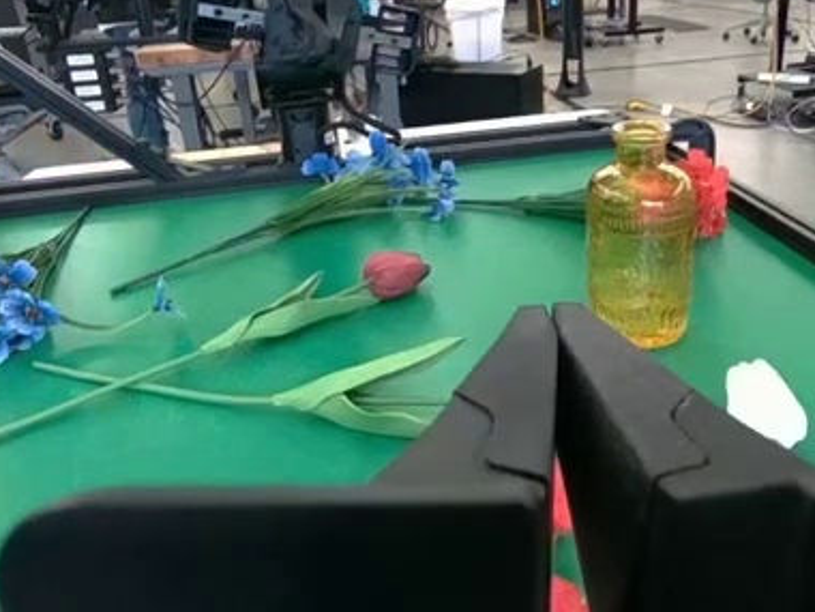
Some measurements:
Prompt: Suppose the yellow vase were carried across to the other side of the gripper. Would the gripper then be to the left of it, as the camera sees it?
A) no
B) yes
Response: A

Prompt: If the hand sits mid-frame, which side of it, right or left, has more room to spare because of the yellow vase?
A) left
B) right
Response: A

